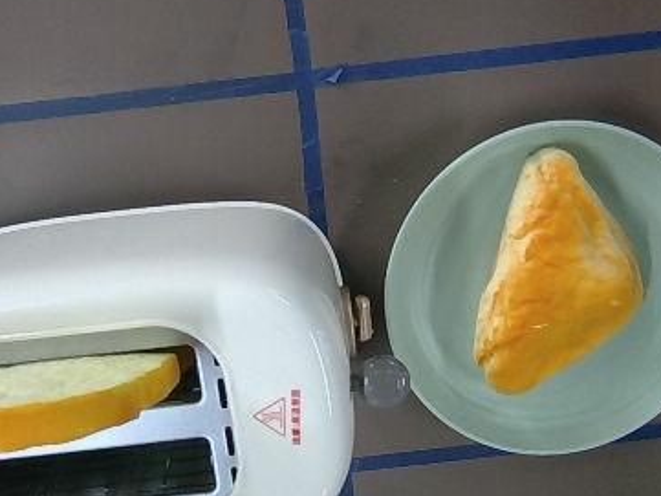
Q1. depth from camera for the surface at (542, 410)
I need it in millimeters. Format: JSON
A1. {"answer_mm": 524}

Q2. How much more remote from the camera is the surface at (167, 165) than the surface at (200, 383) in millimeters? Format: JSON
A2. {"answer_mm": 130}

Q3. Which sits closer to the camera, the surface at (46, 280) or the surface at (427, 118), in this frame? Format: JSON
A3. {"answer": "surface at (46, 280)"}

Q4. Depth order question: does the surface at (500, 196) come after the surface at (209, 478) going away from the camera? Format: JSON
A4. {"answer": true}

